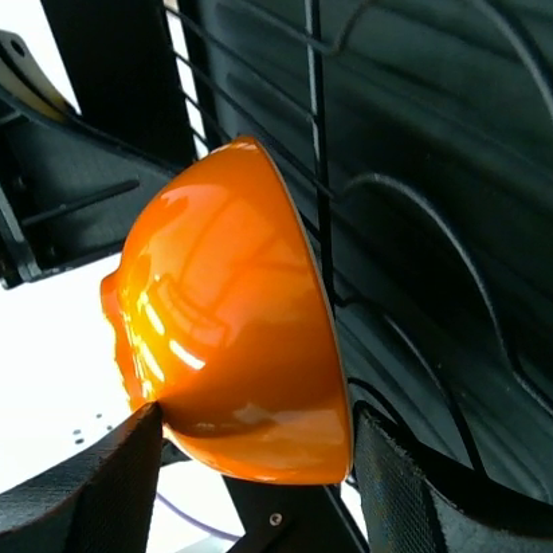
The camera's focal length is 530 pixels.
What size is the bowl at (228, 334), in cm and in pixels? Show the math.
Real span ≈ 8.8 cm
Edge pixels: (175, 177), (269, 483)
Apparent span = √((269 - 175)² + (483 - 177)²) = 320 px
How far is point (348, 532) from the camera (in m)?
0.252
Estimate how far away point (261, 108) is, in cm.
23.5
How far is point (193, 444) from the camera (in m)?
0.139
